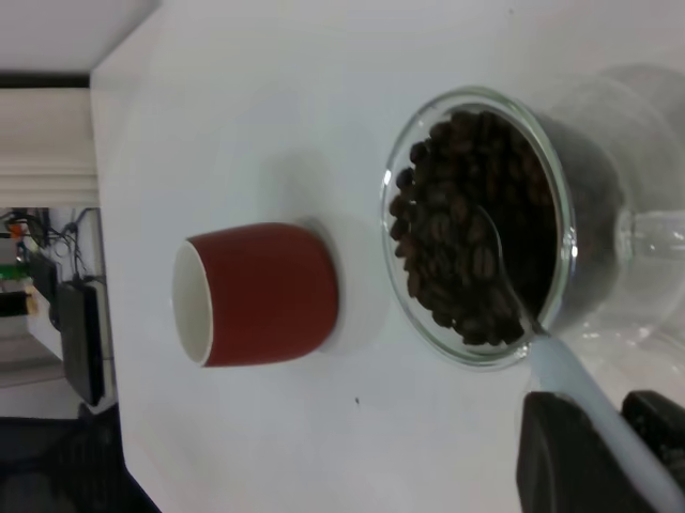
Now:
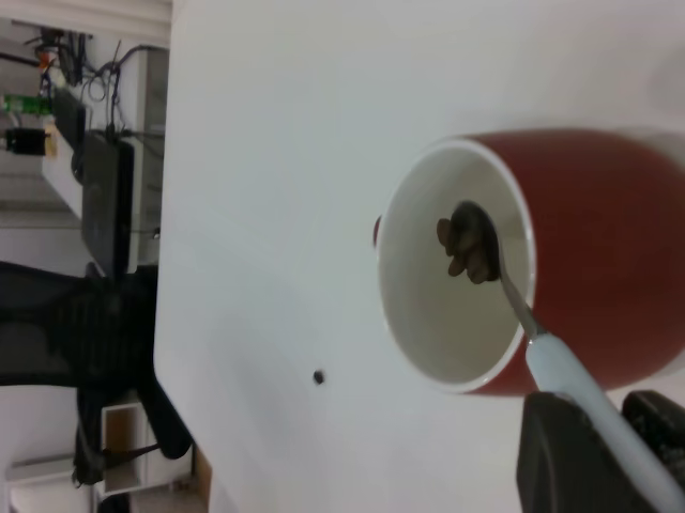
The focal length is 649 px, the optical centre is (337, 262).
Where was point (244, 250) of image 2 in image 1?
[163, 343]
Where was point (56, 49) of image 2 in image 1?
[25, 220]
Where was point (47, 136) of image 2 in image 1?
[28, 296]
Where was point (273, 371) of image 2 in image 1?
[192, 426]
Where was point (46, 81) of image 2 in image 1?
[22, 248]
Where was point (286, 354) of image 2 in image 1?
[196, 409]
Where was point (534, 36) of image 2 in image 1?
[256, 177]
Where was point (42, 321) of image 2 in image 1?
[44, 467]
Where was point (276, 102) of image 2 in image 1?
[162, 234]
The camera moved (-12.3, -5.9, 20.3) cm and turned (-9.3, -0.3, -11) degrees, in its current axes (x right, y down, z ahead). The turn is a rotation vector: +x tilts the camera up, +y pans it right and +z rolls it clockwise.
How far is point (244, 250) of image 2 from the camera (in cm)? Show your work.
Match in image 1: (163, 343)
Lens distortion: small
Without the rotation = (163, 343) rotated by (9.3, 0.3, 11) degrees = (165, 204)
Disparity in x = 165 - 244 = -79 px
Pixels from centre = 165 - 337 = -172 px
Depth = (focal length · move right - pixels from centre · move ahead) / disparity = (649 · (-12.3) - (-172) · 20.3) / (-79) = (-7982.7 - (-3491.6)) / (-79) = -4491.1 / (-79) = 56.8 cm
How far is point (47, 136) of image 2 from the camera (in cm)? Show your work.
Match in image 1: (28, 296)
Lens distortion: small
Without the rotation = (28, 296) rotated by (9.3, 0.3, 11) degrees = (38, 131)
Disparity in x = 38 - 47 = -9 px, too small to triangulate
Depth by eye ≈ 213.6 cm
